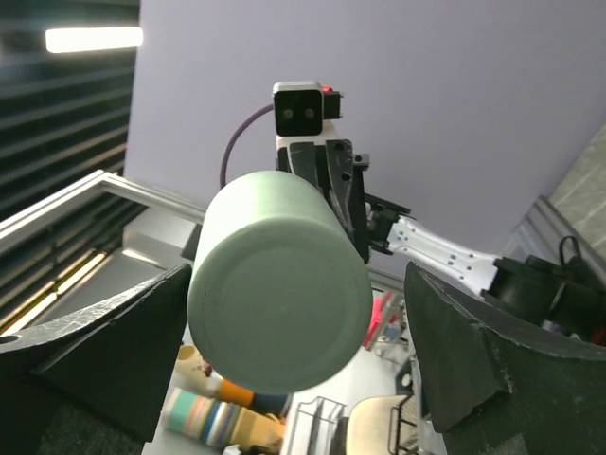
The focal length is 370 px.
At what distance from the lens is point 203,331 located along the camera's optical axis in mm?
119

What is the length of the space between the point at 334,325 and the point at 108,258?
3.786 meters

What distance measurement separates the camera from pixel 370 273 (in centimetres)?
85.5

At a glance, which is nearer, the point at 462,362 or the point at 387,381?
the point at 462,362

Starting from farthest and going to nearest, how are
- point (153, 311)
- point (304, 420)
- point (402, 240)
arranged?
point (304, 420) > point (402, 240) > point (153, 311)

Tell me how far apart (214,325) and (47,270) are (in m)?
3.240

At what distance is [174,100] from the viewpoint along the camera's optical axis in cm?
77.7

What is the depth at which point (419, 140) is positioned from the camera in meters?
0.726

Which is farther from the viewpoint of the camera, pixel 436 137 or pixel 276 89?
pixel 436 137

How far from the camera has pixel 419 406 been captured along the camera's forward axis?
92.6 centimetres

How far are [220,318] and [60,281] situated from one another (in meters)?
3.456

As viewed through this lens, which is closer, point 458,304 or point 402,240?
point 458,304

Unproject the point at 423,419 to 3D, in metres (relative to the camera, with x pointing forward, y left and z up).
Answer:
(0.876, -0.270, -0.460)

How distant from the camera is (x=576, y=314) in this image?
482 mm

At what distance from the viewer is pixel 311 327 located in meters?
0.122

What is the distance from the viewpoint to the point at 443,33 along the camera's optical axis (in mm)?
633

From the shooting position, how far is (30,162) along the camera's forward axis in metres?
2.150

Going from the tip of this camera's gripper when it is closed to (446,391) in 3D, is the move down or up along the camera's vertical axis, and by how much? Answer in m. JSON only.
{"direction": "down", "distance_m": 0.026}

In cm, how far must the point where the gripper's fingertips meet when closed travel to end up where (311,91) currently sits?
21.0

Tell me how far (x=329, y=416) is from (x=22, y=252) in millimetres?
2245

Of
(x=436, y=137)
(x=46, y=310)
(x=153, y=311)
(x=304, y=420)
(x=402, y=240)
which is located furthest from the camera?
(x=46, y=310)

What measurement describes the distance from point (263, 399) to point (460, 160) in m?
2.366

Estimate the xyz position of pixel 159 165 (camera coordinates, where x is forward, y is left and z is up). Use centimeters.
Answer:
(85.7, 34.8, 13.9)

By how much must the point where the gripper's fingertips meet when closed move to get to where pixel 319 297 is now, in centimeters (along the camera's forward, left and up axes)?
(-2.9, -0.8, -0.5)

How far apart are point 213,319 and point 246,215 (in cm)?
3.5

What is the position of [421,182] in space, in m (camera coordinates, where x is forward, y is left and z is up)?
(0.765, -0.230, 0.089)

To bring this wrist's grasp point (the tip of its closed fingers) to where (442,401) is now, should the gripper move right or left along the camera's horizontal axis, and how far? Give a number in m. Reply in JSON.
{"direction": "right", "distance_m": 0.042}
